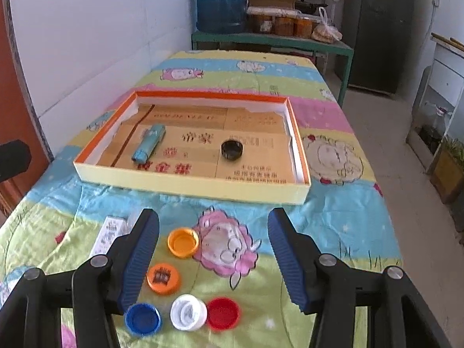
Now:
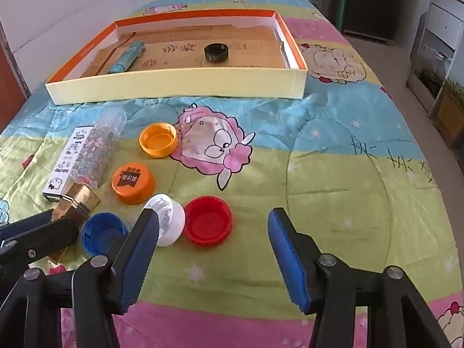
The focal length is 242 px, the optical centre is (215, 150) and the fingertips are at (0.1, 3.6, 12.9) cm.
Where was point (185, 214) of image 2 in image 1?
[206, 310]
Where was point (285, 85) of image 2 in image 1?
[290, 194]
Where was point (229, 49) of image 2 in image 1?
[243, 146]
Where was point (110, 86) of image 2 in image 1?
[138, 180]
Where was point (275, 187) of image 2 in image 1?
[273, 290]
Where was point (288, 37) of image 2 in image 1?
[297, 135]
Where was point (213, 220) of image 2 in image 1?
[226, 313]
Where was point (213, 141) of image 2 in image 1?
[227, 247]
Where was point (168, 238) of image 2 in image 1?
[194, 326]
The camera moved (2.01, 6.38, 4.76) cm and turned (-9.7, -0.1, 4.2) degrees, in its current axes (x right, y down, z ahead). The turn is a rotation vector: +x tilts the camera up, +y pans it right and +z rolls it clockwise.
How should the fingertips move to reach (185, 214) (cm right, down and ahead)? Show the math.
Same point in image 1: (206, 310)
Lens distortion: too large to triangulate
Depth by eye ≈ 13.9 cm
Right of the camera = (x - centre x) * depth / focal length = (185 - 215) * 13.9 / 242 = -1.7 cm
Down from the camera = (y - centre y) * depth / focal length = (214 - 150) * 13.9 / 242 = 3.7 cm
From the fingertips = (right, down, depth) - fingertips = (-1.7, 3.7, 13.9) - (0.1, 3.6, 12.9) = (-1.8, 0.1, 1.0) cm
Would closing now pinch that exact spot? maybe
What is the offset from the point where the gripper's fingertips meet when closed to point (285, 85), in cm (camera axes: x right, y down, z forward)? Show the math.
Same point in image 1: (290, 194)
Lens distortion: too large to triangulate
Depth by eye ≈ 22.3 cm
Right of the camera ≈ 6.9 cm
Down from the camera ≈ -6.4 cm
From the fingertips = (right, down, depth) - fingertips = (6.9, -6.4, 22.3) - (0.1, 3.6, 12.9) = (6.8, -10.0, 9.4) cm
Would closing now pinch that exact spot? no
